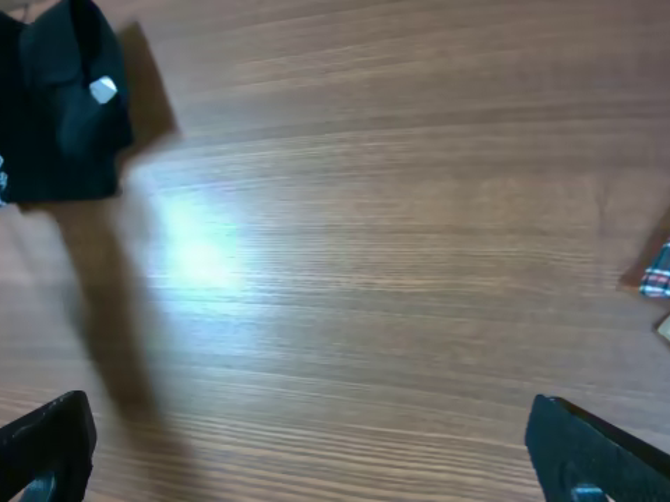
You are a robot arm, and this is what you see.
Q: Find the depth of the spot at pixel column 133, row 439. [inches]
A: 17.8 inches
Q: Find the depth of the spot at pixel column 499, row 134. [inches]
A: 15.8 inches
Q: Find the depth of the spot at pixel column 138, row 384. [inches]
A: 18.1 inches
